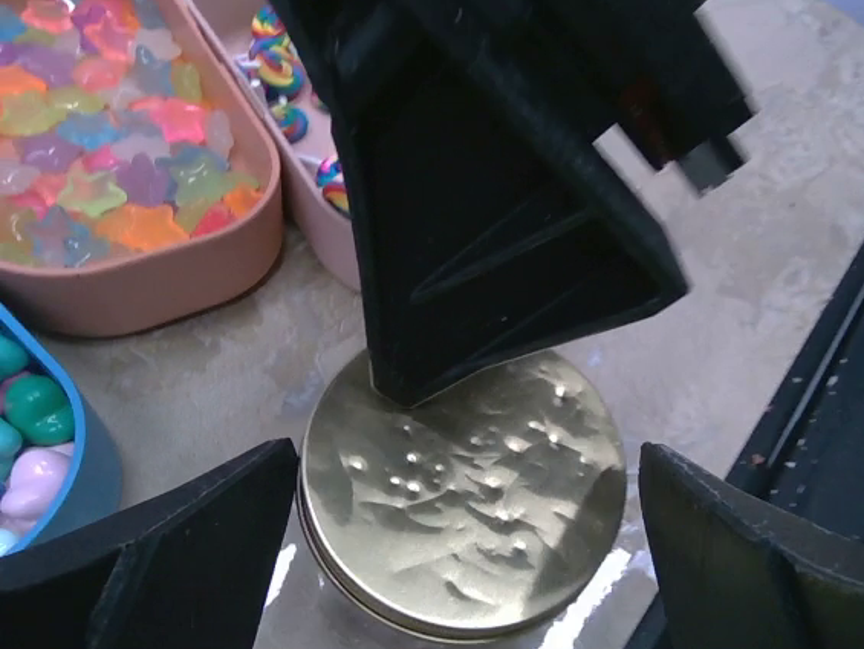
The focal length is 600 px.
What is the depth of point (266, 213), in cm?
20.5
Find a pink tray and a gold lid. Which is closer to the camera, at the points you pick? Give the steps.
Pink tray: at (222, 16), depth ≈ 27.9 cm
Gold lid: at (461, 513), depth ≈ 13.9 cm
Comparison: 13.9 < 27.9
Answer: gold lid
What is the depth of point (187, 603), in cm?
9.5
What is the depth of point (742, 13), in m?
0.461
